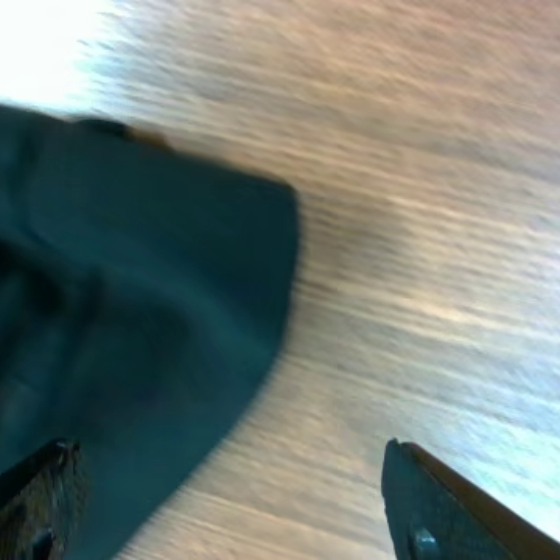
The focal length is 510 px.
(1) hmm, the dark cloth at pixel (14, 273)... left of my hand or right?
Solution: Left
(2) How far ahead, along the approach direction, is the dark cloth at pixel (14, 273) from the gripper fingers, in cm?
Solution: 8.4 centimeters
